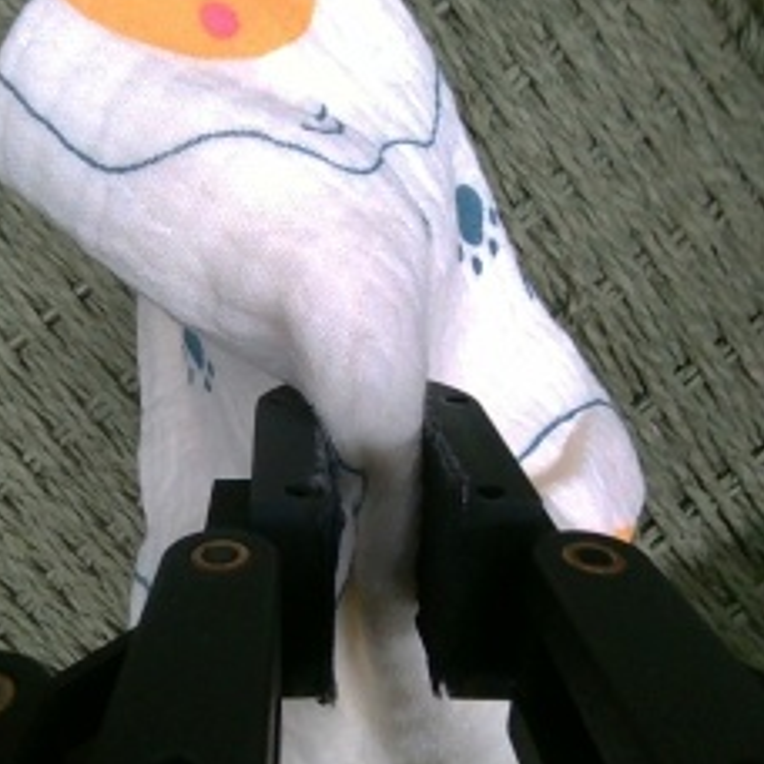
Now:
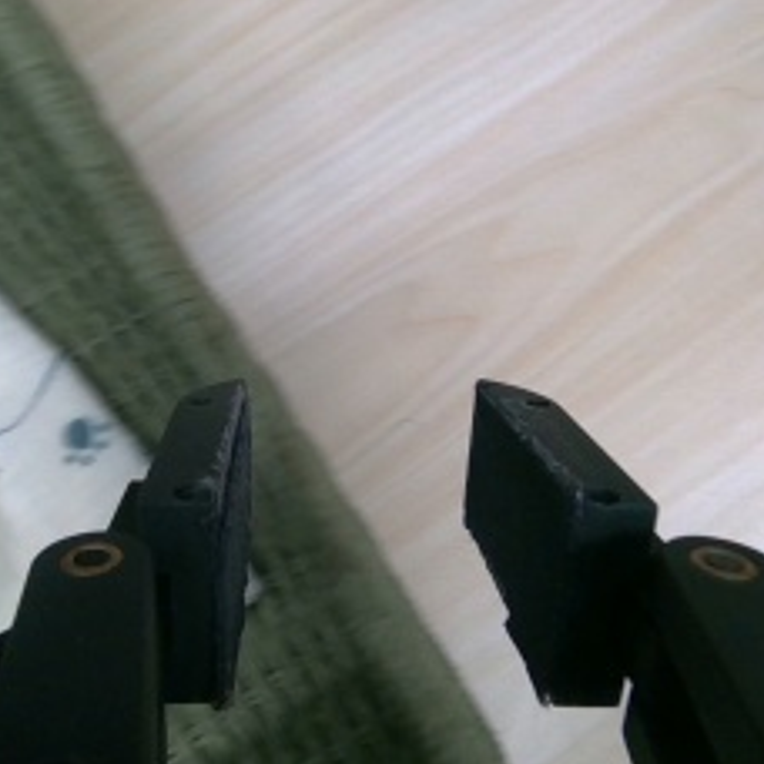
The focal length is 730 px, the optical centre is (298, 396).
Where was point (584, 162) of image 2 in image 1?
out of view
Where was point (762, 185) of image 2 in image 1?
out of view
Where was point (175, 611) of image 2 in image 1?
on the gripper
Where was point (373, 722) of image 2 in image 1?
out of view
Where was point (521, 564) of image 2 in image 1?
on the gripper
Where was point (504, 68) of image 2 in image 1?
out of view
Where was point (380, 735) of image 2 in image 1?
out of view
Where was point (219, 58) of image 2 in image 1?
out of view
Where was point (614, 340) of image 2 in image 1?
out of view
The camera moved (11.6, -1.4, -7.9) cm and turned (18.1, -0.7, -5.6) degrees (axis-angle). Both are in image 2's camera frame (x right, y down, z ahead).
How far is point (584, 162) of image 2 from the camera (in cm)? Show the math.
In image 1: out of view, so can't triangulate
Estimated depth ≈ 25.2 cm
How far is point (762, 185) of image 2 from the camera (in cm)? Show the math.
In image 1: out of view, so can't triangulate
Estimated depth ≈ 24.8 cm
